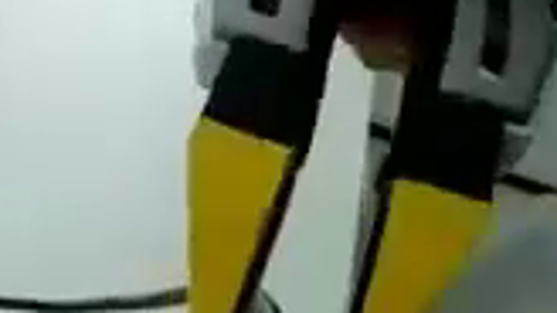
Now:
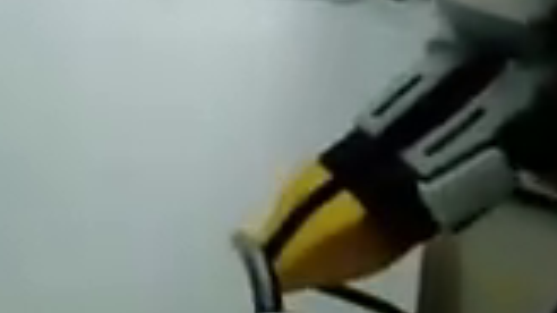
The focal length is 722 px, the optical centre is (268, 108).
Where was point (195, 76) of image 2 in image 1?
[139, 17]
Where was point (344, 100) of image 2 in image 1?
hidden
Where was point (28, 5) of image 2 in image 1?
out of view
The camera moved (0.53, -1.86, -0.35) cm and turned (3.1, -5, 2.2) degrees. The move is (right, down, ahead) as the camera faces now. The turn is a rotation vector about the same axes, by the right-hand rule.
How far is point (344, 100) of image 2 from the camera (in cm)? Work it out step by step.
Same point in image 1: hidden, so can't triangulate
Estimated depth ≈ 92.1 cm
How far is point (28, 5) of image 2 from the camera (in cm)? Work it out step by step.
Same point in image 1: out of view, so can't triangulate
Estimated depth ≈ 97.0 cm
